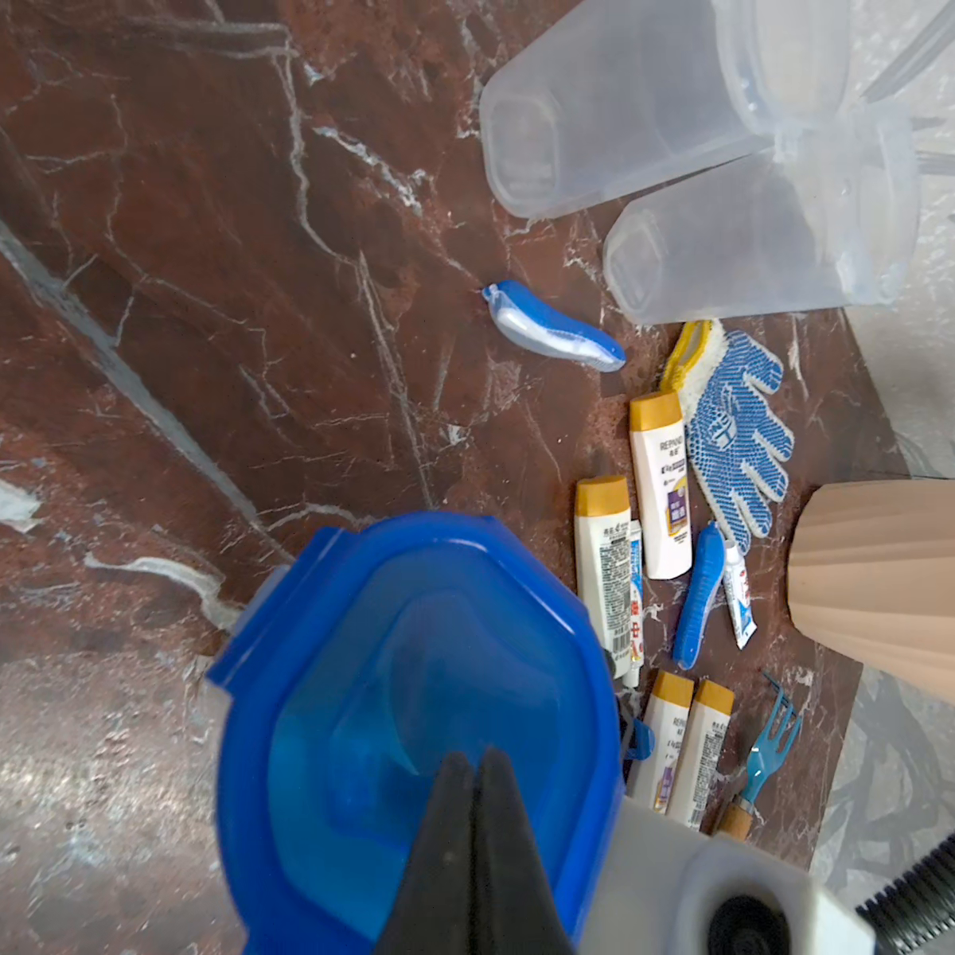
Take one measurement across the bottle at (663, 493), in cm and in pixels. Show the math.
Real size ≈ 12.1 cm
Edge pixels: (652, 393), (673, 577)
Size in the image = √((673 - 652)² + (577 - 393)²) = 185 px
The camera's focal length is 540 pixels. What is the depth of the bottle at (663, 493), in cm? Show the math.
Depth = focal length · real size / size in the image = 540 · 12.1 / 185 = 35.3 cm
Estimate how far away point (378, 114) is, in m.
0.237
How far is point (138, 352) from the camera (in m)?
0.191
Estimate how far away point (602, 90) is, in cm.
20.8
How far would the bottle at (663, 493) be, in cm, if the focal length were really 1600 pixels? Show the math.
Depth = focal length · real size / size in the image = 1600 · 12.1 / 185 = 104.6 cm
